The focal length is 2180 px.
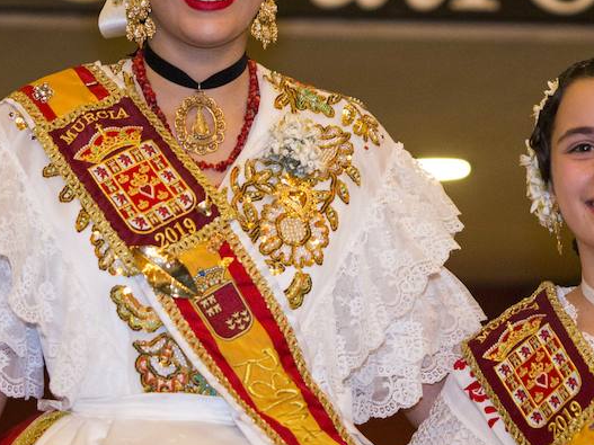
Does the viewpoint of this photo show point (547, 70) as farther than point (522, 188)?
No

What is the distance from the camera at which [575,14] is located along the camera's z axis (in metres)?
4.60

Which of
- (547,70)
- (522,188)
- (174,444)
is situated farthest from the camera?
(522,188)

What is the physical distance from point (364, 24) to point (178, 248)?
246 centimetres

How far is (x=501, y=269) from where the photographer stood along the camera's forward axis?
8547 mm

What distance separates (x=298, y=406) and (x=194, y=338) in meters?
0.12

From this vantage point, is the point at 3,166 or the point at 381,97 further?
the point at 381,97

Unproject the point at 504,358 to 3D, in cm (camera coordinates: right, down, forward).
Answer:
(23, 15, 241)

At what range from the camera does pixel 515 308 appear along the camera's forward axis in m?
2.46

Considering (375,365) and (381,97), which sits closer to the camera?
(375,365)

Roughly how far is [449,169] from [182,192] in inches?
164

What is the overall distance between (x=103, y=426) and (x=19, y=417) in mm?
6437

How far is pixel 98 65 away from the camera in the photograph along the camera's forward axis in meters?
2.31

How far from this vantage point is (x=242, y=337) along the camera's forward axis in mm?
2114

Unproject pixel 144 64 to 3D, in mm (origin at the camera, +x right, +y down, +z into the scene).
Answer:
(-158, -165, 2282)

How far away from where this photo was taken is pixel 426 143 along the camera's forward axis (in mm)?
5997

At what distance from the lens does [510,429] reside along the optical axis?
240cm

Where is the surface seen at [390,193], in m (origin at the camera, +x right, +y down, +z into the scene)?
(0.10, -0.03, 2.26)

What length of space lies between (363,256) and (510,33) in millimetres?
2474

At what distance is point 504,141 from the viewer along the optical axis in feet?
19.4

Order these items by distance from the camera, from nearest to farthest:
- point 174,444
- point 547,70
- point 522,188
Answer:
point 174,444, point 547,70, point 522,188

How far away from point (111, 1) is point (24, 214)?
0.24 meters

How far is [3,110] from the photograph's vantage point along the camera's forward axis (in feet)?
7.36
